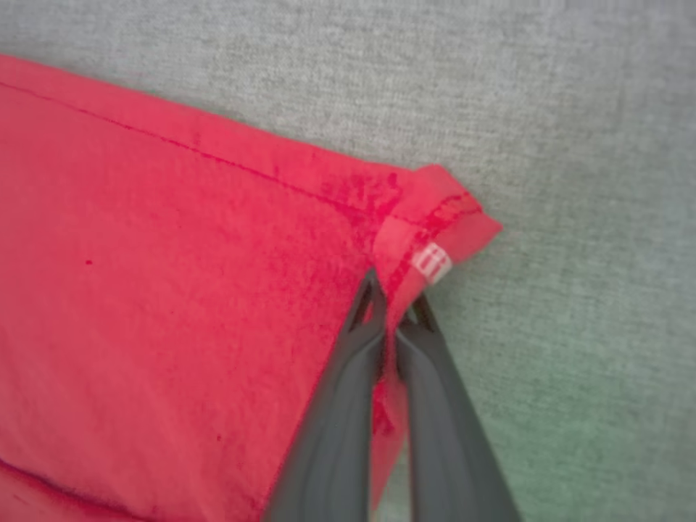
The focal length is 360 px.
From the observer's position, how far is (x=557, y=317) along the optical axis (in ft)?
0.28

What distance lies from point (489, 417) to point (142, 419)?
0.12m

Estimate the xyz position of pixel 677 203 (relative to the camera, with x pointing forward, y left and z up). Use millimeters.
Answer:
(76, -80, 14)

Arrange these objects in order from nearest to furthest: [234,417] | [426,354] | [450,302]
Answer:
[426,354] → [450,302] → [234,417]

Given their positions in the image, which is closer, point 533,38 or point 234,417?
point 533,38

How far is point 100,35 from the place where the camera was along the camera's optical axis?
0.12 meters

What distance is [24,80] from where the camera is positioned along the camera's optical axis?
0.13m

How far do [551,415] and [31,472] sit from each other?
0.646 ft

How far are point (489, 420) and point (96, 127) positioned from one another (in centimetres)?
15.3

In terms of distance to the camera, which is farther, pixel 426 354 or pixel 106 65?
pixel 106 65

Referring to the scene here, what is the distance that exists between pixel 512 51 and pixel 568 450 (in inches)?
4.18

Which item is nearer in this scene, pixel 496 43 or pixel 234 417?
pixel 496 43

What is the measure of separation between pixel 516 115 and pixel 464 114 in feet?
0.04

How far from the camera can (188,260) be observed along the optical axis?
116 mm

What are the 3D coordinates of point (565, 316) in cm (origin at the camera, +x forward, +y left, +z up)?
(8.6, -5.6, -1.4)

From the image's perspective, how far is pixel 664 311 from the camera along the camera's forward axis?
79mm

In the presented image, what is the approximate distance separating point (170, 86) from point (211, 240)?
51 millimetres

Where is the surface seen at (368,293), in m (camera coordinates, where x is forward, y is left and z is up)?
(0.087, -0.005, -0.008)

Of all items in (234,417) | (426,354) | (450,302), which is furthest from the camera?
(234,417)

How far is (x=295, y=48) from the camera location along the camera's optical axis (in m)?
0.10

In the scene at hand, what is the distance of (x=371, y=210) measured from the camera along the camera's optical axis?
95 millimetres

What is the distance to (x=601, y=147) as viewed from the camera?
8.1 centimetres

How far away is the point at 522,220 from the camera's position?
87 millimetres
